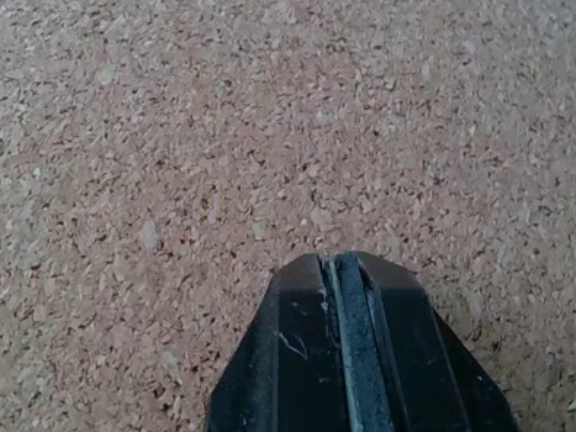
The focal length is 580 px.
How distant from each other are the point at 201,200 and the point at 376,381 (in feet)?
0.195

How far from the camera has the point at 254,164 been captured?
0.118 metres

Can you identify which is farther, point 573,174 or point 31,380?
point 573,174

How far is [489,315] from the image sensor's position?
0.351 ft

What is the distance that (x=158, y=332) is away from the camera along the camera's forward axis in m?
0.102

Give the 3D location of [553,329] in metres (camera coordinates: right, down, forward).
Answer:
(0.049, 0.021, 0.107)

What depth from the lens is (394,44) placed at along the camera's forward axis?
13.4 cm

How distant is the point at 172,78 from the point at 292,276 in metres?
0.060

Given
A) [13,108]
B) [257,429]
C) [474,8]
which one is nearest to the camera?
[257,429]

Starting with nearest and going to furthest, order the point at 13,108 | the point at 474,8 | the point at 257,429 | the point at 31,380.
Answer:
1. the point at 257,429
2. the point at 31,380
3. the point at 13,108
4. the point at 474,8

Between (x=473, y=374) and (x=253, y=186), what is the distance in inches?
2.41

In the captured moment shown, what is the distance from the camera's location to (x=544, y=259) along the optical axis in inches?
4.44

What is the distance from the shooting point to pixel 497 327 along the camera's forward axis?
10.6 centimetres

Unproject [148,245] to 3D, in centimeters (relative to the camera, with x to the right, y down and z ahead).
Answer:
(-2.7, 0.6, 10.9)

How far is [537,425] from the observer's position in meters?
0.099

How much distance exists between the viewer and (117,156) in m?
0.117

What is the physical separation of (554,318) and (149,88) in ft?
0.309

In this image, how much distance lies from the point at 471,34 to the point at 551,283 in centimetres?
6.2

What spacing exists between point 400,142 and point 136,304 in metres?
0.063

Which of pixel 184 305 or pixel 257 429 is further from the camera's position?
pixel 184 305

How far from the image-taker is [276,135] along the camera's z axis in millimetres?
121

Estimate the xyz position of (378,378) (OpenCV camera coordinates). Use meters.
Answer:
(0.010, 0.019, 0.066)
